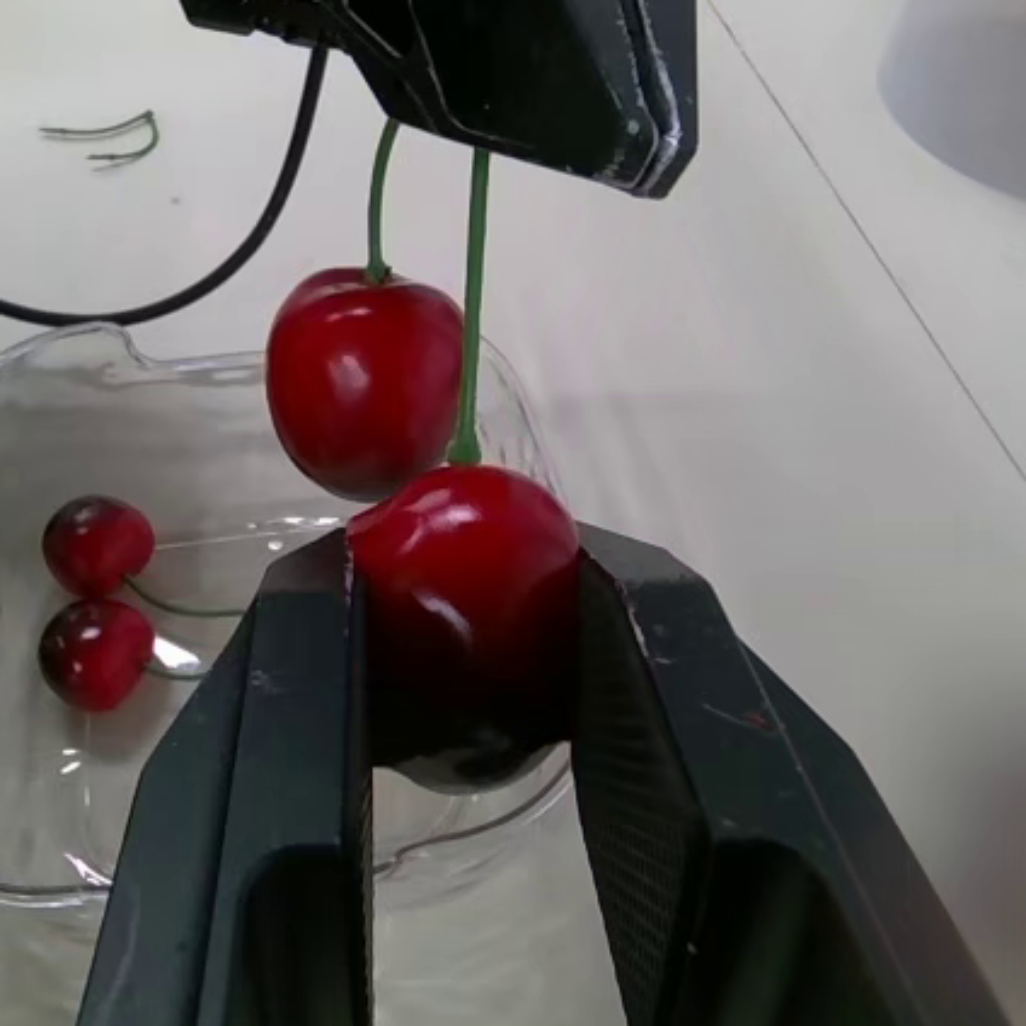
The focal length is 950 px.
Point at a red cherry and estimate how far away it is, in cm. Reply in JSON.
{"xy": [364, 356], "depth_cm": 11.2}
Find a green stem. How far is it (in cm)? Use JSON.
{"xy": [465, 439], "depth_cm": 11.4}
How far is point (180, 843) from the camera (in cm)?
6.1
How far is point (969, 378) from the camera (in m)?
0.35
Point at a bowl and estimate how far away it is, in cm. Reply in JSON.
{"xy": [3, 785], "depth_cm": 26.2}
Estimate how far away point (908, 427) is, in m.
0.33
